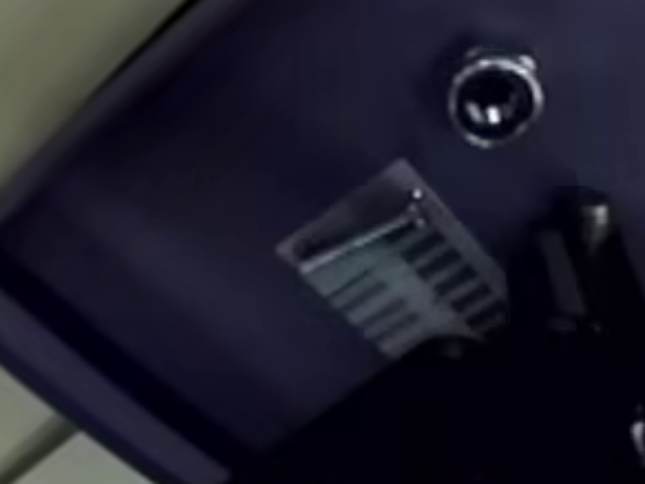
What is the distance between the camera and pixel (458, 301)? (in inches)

About 7.5 inches from the camera.

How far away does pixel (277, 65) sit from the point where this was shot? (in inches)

Around 6.4 inches.

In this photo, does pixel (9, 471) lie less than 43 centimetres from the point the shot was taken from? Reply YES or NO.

YES

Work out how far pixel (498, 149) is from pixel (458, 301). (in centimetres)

4.0 centimetres

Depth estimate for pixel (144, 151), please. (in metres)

I'd say 0.175 metres.

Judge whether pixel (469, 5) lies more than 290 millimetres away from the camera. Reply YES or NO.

NO

